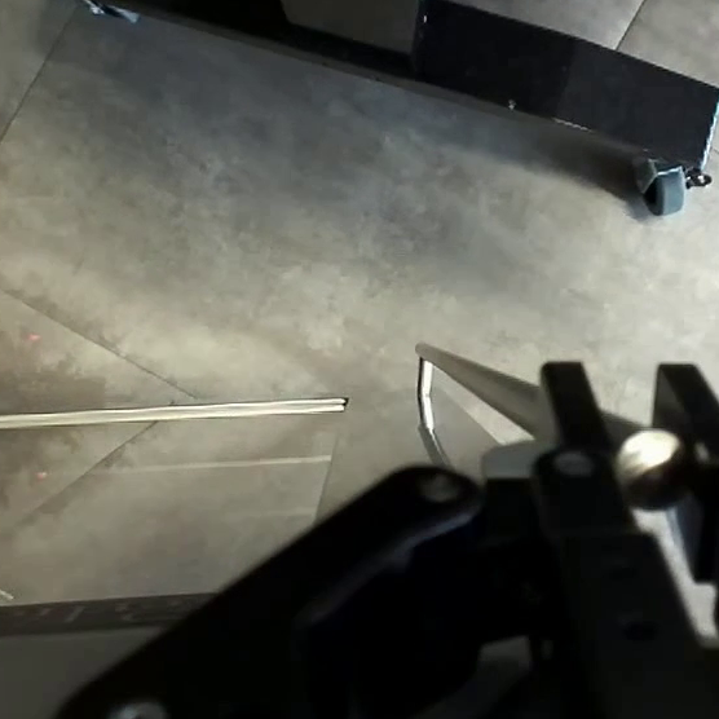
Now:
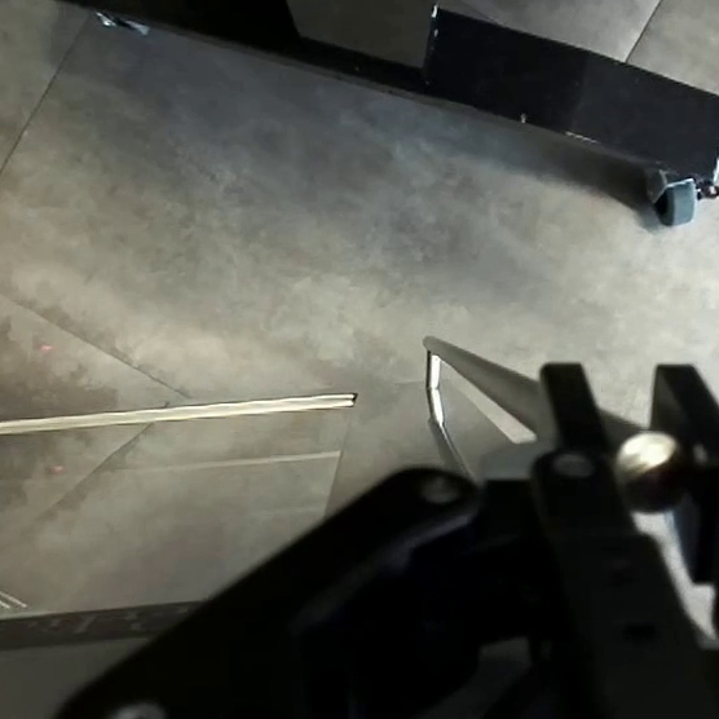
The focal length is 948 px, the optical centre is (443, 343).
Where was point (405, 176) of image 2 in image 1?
[395, 166]
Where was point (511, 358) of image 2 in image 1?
[501, 350]
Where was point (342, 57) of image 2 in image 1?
[331, 43]
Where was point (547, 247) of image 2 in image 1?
[537, 237]
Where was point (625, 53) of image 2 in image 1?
[614, 42]
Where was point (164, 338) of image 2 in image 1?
[153, 327]
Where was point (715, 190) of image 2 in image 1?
[704, 179]
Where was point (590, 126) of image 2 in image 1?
[578, 113]
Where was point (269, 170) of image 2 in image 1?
[258, 159]
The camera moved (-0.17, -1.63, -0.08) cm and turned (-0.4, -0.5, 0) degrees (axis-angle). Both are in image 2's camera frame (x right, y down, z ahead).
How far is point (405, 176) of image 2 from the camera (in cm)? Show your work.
In image 1: (395, 166)
Lens distortion: small
Corrected for the turn = (395, 166) rotated by (0.4, 0.5, 0) degrees = (403, 159)
Disparity in y = 159 - 176 = -17 px
Pixels from centre = 159 - 343 = -184 px
Depth = (focal length * move down - pixels from centre * move ahead) / disparity = (948 * (-1.63) - (-184) * (-0.08)) / (-17) = (-1545.24 - 14.72) / (-17) = -1559.96 / (-17) = 91.8 cm
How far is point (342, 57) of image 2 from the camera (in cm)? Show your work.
In image 1: (331, 43)
Lens distortion: small
Corrected for the turn = (331, 43) rotated by (0.4, 0.5, 0) degrees = (339, 36)
Disparity in y = 36 - 57 = -21 px
Pixels from centre = 36 - 343 = -307 px
Depth = (focal length * move down - pixels from centre * move ahead) / disparity = (948 * (-1.63) - (-307) * (-0.08)) / (-21) = (-1545.24 - 24.56) / (-21) = -1569.8 / (-21) = 74.8 cm
